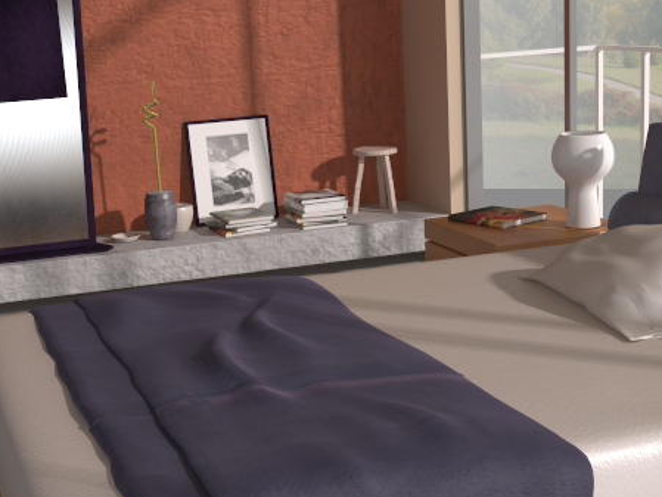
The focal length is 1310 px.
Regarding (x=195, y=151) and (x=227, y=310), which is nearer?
(x=227, y=310)

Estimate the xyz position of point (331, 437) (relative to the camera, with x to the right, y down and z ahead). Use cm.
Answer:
(0, 38, 261)

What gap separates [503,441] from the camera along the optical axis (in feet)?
8.46

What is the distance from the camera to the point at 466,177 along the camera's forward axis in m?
6.91

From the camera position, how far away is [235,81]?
23.0ft

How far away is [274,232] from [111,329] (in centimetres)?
316

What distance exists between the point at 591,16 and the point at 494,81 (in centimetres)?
202

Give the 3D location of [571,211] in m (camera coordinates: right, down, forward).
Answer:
(0.87, -0.13, 4.81)

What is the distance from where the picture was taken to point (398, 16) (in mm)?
7261

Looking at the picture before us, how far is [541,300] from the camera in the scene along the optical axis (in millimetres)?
3765

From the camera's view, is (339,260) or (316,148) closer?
(339,260)

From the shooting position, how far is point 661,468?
264 cm

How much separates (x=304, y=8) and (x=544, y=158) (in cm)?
1725

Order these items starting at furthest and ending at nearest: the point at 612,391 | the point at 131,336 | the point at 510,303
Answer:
the point at 510,303 > the point at 131,336 > the point at 612,391

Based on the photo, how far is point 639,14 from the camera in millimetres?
22818

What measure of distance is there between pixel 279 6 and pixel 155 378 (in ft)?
14.0

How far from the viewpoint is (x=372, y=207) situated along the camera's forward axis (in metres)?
7.29

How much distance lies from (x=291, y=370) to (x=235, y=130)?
4083 mm

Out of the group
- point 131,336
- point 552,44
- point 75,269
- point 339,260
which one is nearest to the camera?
point 131,336

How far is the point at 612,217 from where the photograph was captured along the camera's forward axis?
4385 mm

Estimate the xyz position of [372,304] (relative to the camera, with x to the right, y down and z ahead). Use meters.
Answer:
(0.12, 0.16, 3.82)

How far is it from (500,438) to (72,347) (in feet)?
4.40

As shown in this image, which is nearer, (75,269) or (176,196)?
(75,269)
